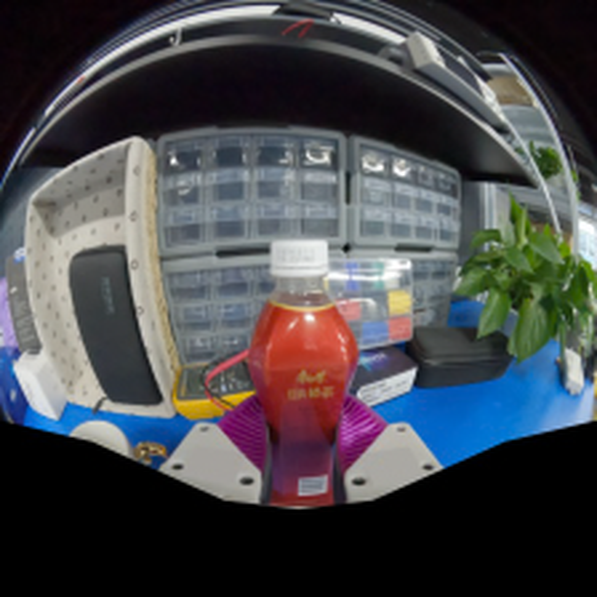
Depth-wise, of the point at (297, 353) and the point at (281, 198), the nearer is the point at (297, 353).
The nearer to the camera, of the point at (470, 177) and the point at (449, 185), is the point at (449, 185).
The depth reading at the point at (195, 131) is 23 cm.
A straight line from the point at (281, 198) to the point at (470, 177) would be 59 cm long.
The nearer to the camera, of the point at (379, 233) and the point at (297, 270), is the point at (297, 270).
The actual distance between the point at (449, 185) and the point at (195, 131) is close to 46 cm.
